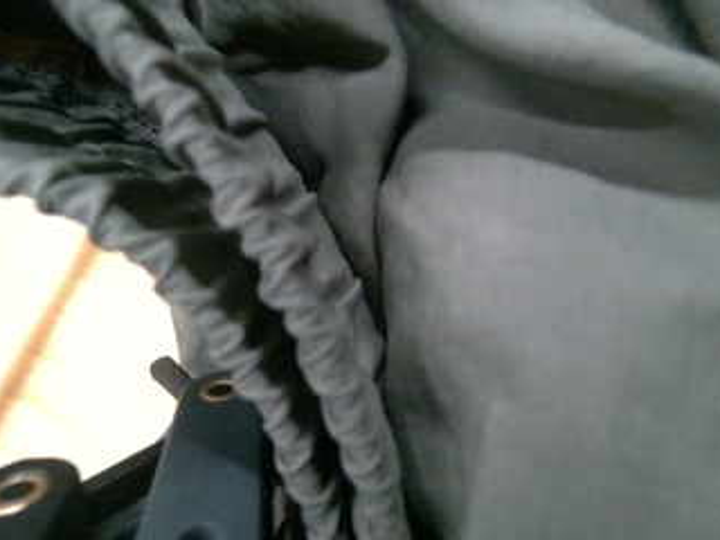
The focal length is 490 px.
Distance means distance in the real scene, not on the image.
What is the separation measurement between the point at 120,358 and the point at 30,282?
0.038m

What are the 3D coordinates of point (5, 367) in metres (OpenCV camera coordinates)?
(-0.111, 0.031, 0.152)

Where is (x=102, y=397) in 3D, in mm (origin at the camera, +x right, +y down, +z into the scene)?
(-82, 41, 156)

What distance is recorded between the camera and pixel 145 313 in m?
0.169

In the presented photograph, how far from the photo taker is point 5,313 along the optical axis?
152mm

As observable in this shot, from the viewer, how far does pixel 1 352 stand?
0.493 ft

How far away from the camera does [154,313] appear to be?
0.552ft

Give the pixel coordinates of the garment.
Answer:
(583,282)

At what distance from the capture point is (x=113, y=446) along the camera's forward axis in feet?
0.487

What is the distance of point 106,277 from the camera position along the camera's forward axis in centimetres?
17.7

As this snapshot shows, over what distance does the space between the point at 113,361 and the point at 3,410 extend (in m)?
0.037

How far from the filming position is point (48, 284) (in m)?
0.161

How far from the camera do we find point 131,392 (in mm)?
156
